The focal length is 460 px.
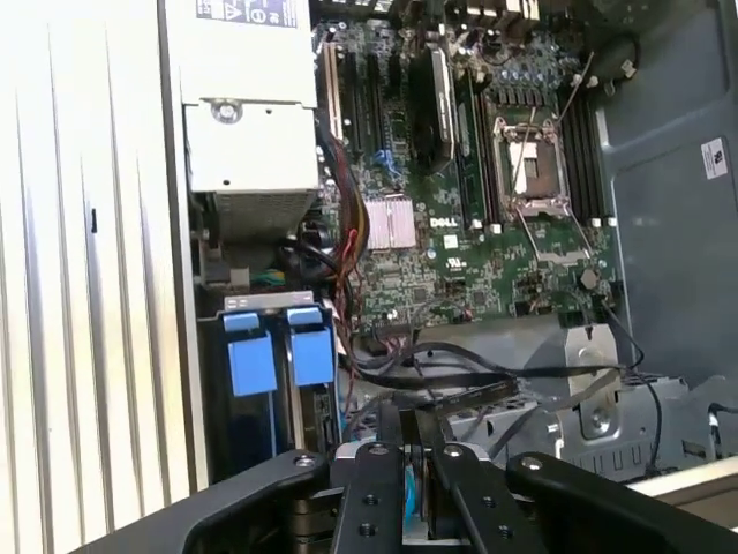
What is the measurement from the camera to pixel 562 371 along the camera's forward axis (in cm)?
34.5

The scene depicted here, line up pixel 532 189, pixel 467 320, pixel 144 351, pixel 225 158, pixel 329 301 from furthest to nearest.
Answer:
pixel 532 189 → pixel 467 320 → pixel 144 351 → pixel 329 301 → pixel 225 158

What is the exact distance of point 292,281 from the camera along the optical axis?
1.039ft

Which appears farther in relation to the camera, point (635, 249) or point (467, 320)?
point (635, 249)

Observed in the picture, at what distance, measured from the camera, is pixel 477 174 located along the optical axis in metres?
0.394

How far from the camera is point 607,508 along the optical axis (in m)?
0.093

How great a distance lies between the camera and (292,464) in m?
0.108

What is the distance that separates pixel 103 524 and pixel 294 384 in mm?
228

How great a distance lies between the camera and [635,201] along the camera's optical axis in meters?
0.446

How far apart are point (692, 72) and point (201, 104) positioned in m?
0.408

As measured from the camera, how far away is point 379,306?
0.388m

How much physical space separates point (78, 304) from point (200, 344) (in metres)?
0.193

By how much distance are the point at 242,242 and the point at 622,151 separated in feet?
1.256

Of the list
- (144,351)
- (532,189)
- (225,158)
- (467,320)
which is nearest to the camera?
(225,158)

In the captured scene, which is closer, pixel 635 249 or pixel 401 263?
pixel 401 263

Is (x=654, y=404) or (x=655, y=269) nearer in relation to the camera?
(x=654, y=404)

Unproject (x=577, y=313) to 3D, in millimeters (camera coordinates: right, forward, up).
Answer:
(208, 453, -30)

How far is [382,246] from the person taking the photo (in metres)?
0.387

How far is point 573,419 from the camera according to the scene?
34.2cm

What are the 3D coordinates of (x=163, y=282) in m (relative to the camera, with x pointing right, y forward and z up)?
(-0.165, 0.367, 0.001)

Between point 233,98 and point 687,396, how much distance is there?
1.262 ft

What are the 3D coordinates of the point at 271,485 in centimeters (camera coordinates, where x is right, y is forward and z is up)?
(-2.1, 10.0, -4.5)

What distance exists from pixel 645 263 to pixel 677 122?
5.13 inches
